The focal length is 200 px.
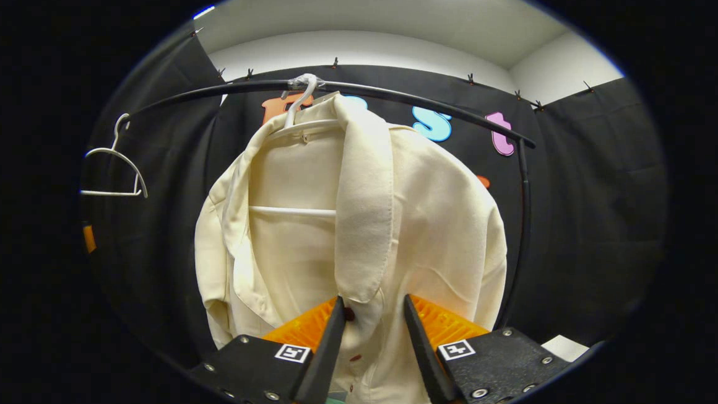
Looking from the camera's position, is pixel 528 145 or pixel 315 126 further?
pixel 528 145

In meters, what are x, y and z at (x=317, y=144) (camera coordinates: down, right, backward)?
(-0.070, -0.045, -0.201)

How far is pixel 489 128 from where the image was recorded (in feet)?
0.976

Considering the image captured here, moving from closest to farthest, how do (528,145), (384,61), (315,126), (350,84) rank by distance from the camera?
(315,126), (350,84), (528,145), (384,61)

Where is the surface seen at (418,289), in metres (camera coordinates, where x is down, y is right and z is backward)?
(0.075, 0.044, -0.130)

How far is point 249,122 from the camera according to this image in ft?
2.955

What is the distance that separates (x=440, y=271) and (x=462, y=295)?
2.7cm

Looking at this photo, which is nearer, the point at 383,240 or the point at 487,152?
the point at 383,240

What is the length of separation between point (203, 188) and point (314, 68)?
1.023 meters

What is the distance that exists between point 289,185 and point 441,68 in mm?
1426

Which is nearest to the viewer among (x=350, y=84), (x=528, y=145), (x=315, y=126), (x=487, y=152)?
(x=315, y=126)

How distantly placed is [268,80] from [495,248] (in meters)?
0.354

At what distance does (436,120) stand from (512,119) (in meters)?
0.581

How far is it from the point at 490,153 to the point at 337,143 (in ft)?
3.254

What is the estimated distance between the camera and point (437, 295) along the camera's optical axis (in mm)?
120

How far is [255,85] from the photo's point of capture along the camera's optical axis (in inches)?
8.54

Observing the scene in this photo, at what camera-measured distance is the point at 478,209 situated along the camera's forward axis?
0.112 m

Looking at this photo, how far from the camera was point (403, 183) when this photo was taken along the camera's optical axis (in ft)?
0.480

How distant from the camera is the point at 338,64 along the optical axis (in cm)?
97.5

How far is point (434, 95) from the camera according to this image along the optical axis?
901 millimetres

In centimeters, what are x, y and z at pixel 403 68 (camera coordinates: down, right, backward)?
(-94.4, 25.9, -93.9)

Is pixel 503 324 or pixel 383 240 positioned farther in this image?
pixel 503 324

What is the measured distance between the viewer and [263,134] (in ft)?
0.691
